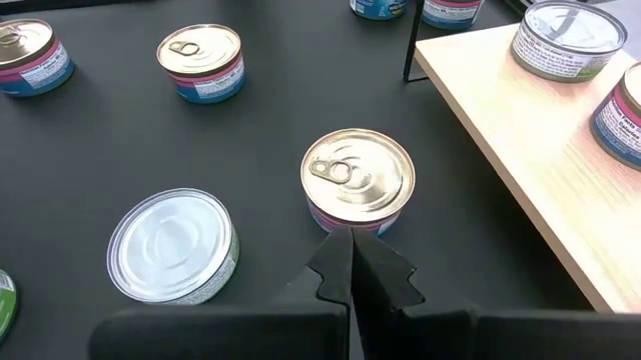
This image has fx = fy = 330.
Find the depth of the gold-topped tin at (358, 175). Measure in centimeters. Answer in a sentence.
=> The distance between the lens and the gold-topped tin at (358, 175) is 24.3 centimetres.
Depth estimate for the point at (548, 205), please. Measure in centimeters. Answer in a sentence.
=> From the viewpoint of this photo, the point at (548, 205) is 22.7 centimetres away.
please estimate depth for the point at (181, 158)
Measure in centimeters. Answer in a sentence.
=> The point at (181, 158) has a depth from the camera of 30.9 centimetres.
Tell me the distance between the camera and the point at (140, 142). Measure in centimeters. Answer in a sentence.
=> Seen from the camera, the point at (140, 142) lies at a depth of 32.0 centimetres.
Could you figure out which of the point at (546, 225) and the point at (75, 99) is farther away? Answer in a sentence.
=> Of the point at (546, 225) and the point at (75, 99), the one with the larger depth is the point at (75, 99).
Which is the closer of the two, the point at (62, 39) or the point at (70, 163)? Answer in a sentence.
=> Of the two, the point at (62, 39) and the point at (70, 163), the one nearest the camera is the point at (70, 163).
